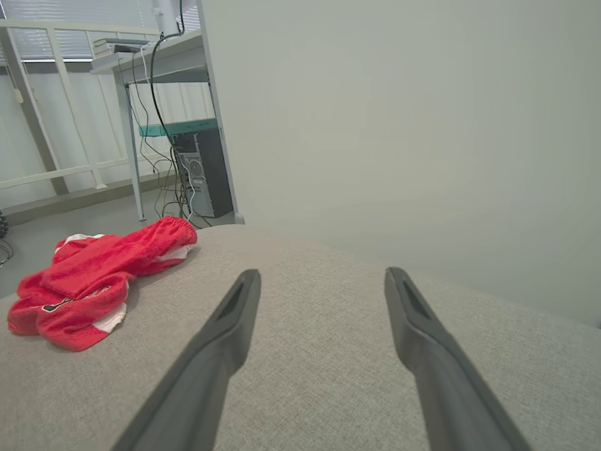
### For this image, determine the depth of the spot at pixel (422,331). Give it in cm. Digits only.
7.7

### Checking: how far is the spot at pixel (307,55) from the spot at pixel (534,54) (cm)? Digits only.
42.8

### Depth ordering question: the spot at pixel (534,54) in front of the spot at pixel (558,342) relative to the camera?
No

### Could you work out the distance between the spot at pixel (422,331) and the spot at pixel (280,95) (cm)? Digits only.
77.0

